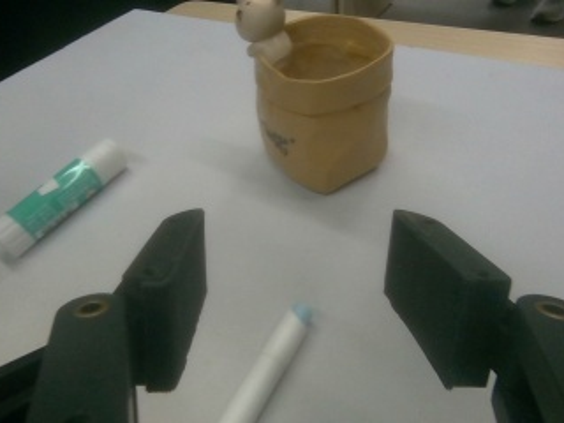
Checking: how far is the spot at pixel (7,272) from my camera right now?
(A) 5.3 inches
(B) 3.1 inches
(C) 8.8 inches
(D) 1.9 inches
(C) 8.8 inches
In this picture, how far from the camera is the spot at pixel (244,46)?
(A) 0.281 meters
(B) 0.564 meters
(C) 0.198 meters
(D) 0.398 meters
(D) 0.398 meters
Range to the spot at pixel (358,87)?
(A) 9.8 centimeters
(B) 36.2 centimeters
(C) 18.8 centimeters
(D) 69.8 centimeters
(C) 18.8 centimeters
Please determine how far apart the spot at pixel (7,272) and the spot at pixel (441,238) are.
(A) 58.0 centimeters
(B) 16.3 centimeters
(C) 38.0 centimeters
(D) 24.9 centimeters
(D) 24.9 centimeters
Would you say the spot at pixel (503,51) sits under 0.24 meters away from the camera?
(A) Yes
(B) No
(B) No
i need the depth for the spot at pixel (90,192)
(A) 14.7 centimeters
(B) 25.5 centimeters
(B) 25.5 centimeters
